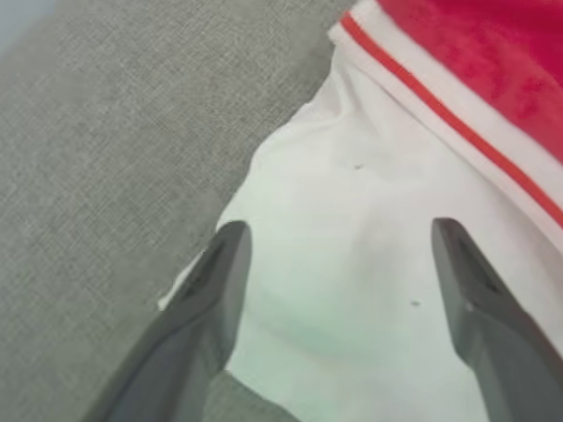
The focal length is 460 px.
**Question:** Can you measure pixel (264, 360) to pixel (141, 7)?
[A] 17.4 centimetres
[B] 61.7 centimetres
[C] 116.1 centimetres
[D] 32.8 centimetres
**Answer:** A

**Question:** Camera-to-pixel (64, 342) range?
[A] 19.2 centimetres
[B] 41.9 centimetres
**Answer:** A

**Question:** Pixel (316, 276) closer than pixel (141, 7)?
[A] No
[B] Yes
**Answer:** B

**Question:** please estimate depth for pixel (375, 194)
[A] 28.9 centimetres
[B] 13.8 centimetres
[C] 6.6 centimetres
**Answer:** B

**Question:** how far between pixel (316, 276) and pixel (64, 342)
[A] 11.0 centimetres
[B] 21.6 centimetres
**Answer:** A

